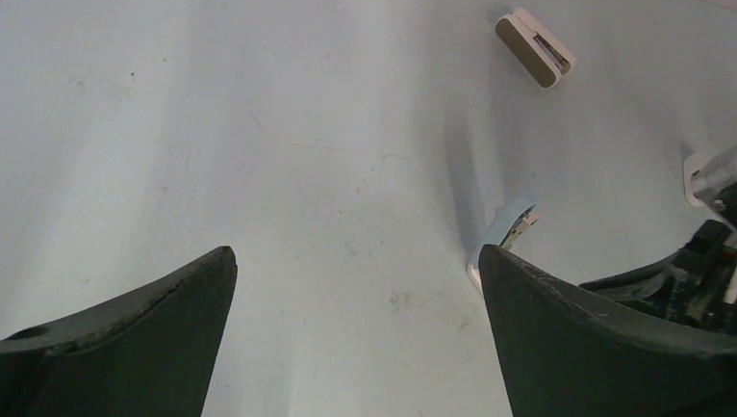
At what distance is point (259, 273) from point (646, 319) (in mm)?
312

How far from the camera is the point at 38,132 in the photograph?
0.335 metres

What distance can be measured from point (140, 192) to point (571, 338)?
352 millimetres

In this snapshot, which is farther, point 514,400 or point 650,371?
point 514,400

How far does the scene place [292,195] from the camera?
0.381m

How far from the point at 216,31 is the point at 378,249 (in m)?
0.270

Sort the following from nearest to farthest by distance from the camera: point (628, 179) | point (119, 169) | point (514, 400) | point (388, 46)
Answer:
point (514, 400), point (119, 169), point (388, 46), point (628, 179)

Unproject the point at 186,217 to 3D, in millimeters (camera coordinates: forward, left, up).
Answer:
(350, 155, -7)

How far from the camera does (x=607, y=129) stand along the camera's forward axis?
52.4 centimetres

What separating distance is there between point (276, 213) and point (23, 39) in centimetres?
26.7

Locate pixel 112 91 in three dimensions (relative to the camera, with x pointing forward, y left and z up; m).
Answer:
(0.361, 0.228, 0.104)

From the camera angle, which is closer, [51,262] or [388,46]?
[51,262]

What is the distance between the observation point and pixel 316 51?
0.433 meters

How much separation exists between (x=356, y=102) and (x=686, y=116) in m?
0.480

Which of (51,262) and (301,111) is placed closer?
(51,262)

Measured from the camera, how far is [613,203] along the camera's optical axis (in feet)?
1.609

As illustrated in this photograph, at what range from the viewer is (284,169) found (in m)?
0.386

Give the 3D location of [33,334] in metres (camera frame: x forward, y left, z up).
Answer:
(0.073, 0.060, -0.023)

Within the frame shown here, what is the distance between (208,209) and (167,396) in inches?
11.00

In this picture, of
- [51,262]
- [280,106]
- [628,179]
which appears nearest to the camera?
[51,262]

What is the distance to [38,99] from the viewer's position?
342 mm

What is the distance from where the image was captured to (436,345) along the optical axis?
380mm

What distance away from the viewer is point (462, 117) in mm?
462
